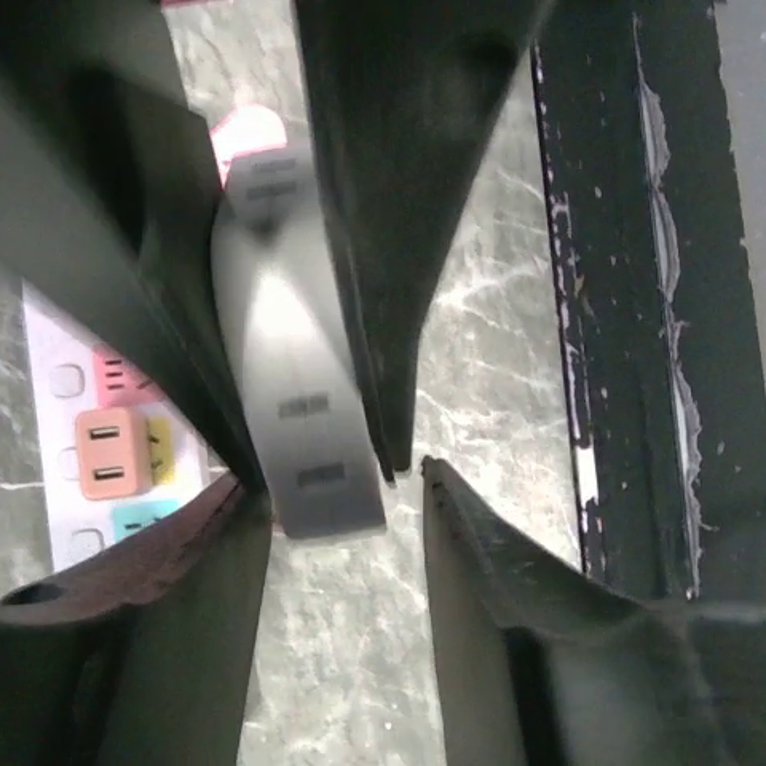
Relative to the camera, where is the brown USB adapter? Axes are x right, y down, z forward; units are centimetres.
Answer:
-11.7, 1.9, 30.5
